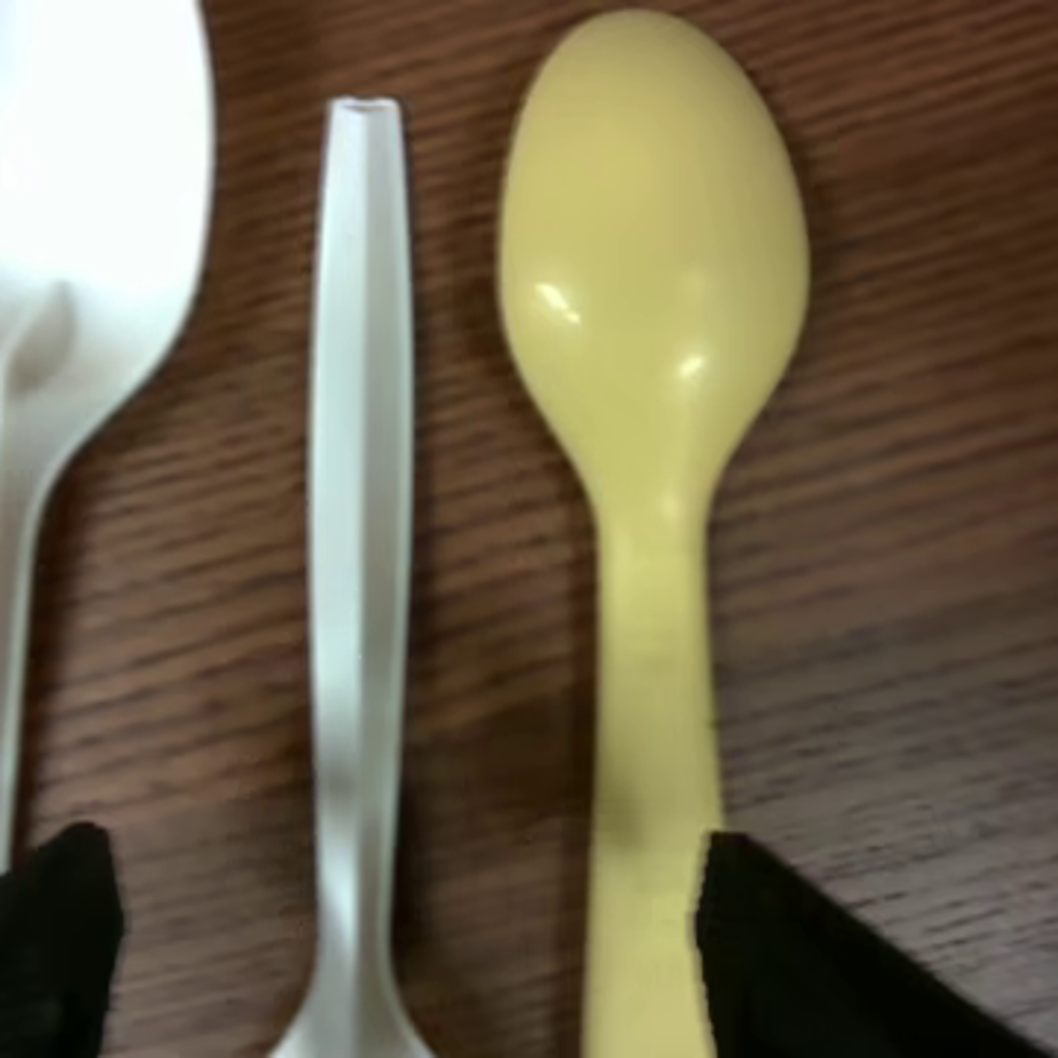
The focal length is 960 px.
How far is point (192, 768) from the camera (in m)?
0.12
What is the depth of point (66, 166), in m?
0.10
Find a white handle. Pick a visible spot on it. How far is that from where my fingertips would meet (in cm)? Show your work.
Where the fingertips would meet: pixel (403, 876), depth ≈ 9.5 cm
White handle: pixel (365, 304), depth ≈ 11.1 cm
Forward = object depth − fingertip depth = 11.1 − 9.5 = 1.6 cm
Right of the fingertips ≈ -0.4 cm
Down from the fingertips ≈ -6.1 cm
Straight-line distance = √(forward² + right² + down²) = √(1.6² + (-0.4)² + (-6.1)²) = 6.3 cm
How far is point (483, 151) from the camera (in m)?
0.11
